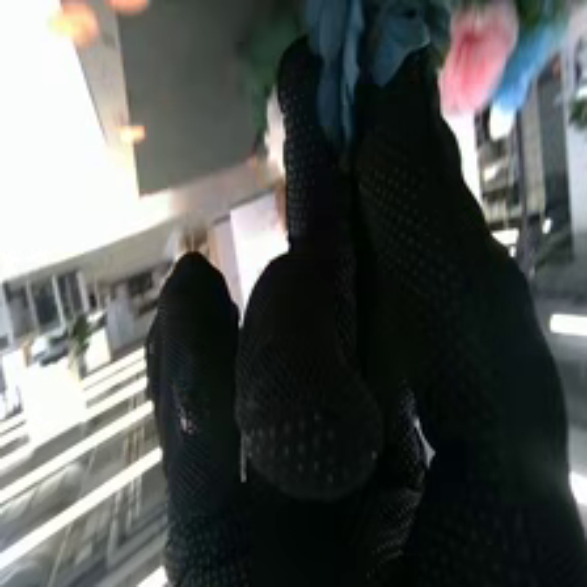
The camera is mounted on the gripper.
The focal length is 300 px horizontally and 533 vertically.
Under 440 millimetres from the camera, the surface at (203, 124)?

Yes

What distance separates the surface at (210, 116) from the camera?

The depth is 182 millimetres.

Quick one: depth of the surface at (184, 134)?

Looks like 187 millimetres.

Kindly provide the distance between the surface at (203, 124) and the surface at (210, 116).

Approximately 7 millimetres.

